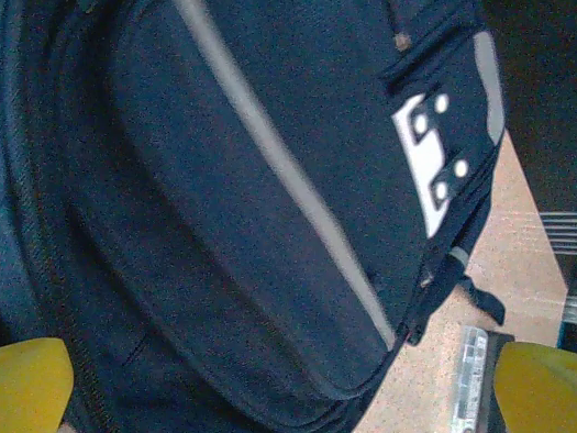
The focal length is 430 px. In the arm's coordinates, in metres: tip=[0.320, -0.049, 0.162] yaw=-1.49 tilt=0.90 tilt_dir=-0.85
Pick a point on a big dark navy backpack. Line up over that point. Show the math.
Big dark navy backpack: pixel (211, 159)
Where the gripper would land: (122, 306)
Gap right in the image: about 0.040 m
Gap up in the image: about 0.055 m
Image right, in the arm's axes = (cos(yaw), sin(yaw)) = (cos(-1.49), sin(-1.49)) = (0.081, -0.997)
Image up, in the arm's axes = (-sin(yaw), cos(yaw)) = (0.997, 0.081)
Move = gap right * image right + gap up * image up = 0.040 * (0.081, -0.997) + 0.055 * (0.997, 0.081) = (0.058, -0.035) m
Goal = tip + move = (0.320, -0.049) + (0.058, -0.035) = (0.378, -0.084) m
Length of the move = sqrt(0.058^2 + (-0.035)^2) = 0.068 m
Lined up to begin with (within 0.02 m)? 0.068 >= 0.02, so no
